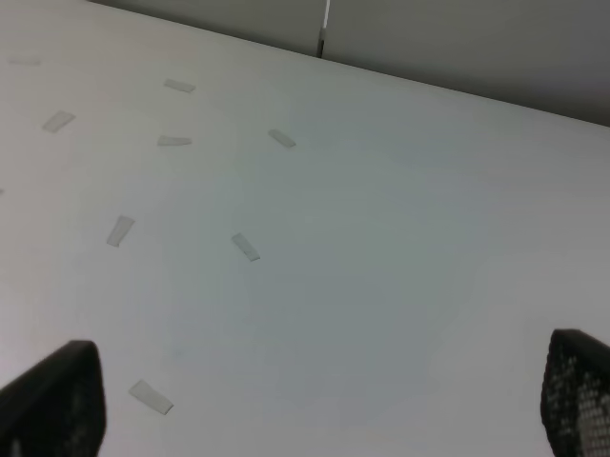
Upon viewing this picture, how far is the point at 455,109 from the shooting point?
645 millimetres

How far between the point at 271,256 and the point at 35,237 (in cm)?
18.0

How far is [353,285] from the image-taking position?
0.459m

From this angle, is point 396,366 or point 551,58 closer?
point 396,366

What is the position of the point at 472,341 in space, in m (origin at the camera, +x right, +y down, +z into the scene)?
(0.125, 0.085, 0.441)

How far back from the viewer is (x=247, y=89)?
0.616m

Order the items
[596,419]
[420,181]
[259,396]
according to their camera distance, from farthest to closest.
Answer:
[420,181] > [259,396] > [596,419]

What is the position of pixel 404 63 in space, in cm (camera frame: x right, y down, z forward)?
(11.4, -19.5, 68.5)

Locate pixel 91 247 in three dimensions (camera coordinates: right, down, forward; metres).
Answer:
(-0.165, 0.014, 0.446)

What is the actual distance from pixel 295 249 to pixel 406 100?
264 millimetres

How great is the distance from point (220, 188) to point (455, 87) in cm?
34.2

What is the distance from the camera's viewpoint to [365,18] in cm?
65.3

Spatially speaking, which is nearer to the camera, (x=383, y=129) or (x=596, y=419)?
(x=596, y=419)

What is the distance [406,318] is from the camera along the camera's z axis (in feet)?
1.461

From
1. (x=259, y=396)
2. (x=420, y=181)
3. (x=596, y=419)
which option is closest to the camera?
(x=596, y=419)

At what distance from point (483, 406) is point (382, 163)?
0.825 ft

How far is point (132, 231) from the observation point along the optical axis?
46.1 centimetres

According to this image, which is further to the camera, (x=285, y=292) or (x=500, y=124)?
(x=500, y=124)

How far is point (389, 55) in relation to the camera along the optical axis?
0.682 meters

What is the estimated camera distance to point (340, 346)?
0.419m

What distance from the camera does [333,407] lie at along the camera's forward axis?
0.387 meters

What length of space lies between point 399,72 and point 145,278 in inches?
16.42

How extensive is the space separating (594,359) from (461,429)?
1.010ft
